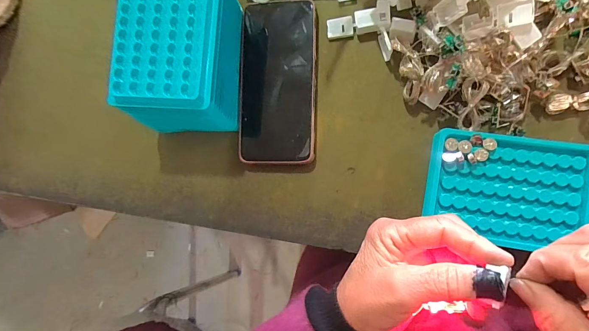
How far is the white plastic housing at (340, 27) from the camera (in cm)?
33.0
